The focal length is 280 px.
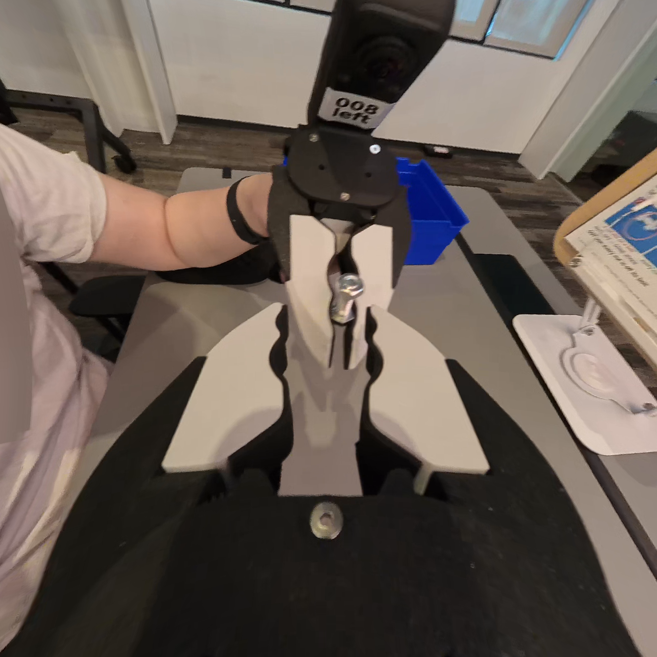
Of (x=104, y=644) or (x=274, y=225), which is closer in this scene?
(x=104, y=644)

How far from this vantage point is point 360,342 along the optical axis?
0.164 m

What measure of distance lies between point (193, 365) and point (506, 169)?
3624mm

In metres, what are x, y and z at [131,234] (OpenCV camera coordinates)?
(-0.237, -0.113, 0.332)

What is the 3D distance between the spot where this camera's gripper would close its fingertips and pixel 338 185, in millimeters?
82

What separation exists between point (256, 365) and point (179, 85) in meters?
3.008

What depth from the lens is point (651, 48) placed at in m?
2.063

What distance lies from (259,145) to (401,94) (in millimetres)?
2637

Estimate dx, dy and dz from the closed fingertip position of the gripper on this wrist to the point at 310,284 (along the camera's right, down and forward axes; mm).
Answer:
(-9, -15, 16)

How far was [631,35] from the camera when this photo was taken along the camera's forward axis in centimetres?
201.5

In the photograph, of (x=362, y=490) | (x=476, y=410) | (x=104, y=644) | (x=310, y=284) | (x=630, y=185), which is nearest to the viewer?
(x=104, y=644)

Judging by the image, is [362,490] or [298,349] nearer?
[362,490]

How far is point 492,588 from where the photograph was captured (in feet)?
0.136

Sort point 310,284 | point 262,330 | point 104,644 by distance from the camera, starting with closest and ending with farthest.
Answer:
point 104,644, point 262,330, point 310,284

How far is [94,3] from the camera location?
5.372 feet

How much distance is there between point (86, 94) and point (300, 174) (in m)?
3.105

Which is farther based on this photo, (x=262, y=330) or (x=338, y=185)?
(x=338, y=185)

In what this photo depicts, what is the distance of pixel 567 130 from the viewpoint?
247.1cm

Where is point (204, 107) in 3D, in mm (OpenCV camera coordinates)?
(-1021, -1816, 2270)

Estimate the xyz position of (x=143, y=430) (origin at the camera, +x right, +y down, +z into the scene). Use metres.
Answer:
(-0.045, 0.025, 0.068)

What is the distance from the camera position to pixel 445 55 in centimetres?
221.1

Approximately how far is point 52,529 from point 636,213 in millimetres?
711

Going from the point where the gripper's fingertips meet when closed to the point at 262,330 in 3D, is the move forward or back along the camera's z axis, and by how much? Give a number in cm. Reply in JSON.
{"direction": "back", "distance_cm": 3.8}

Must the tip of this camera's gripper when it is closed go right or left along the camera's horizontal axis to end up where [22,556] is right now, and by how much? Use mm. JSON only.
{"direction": "left", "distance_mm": 277}

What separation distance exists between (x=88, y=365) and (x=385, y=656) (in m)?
0.463

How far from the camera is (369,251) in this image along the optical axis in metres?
0.171

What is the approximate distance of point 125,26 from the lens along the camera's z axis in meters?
1.723
